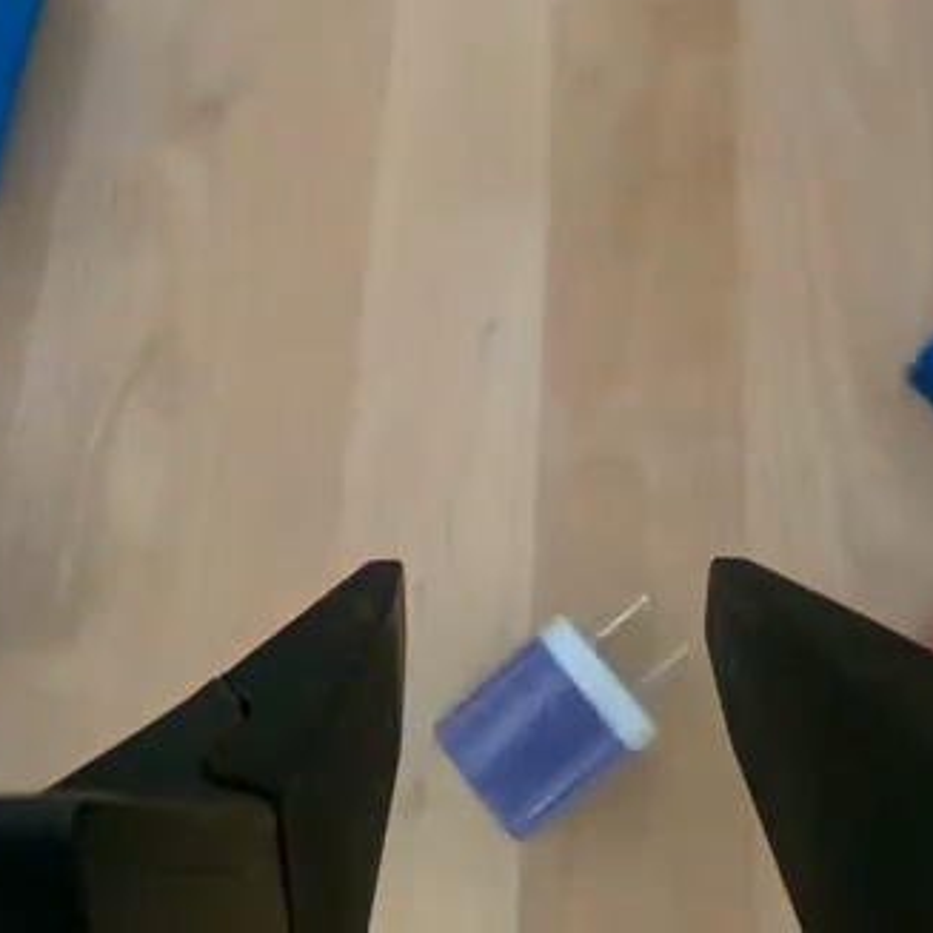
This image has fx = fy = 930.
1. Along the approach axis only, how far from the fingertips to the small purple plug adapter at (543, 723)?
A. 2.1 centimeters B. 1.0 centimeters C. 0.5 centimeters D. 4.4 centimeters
D
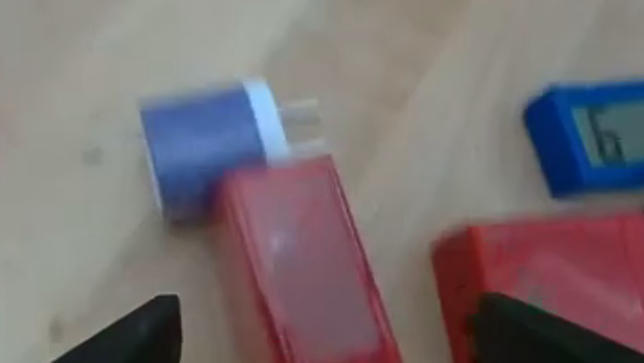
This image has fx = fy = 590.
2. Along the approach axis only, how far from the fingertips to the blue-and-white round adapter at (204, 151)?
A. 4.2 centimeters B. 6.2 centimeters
A
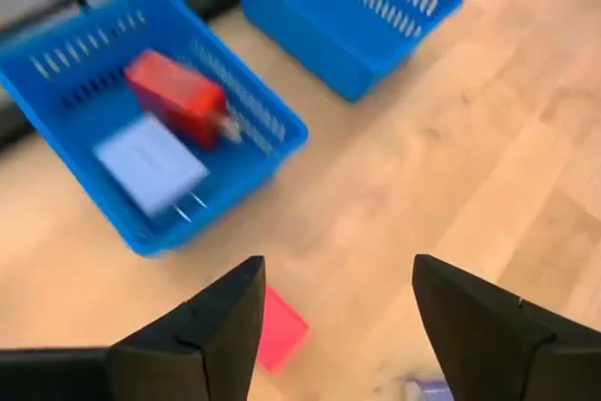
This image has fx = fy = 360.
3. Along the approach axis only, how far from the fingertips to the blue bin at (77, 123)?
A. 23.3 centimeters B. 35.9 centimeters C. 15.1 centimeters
C
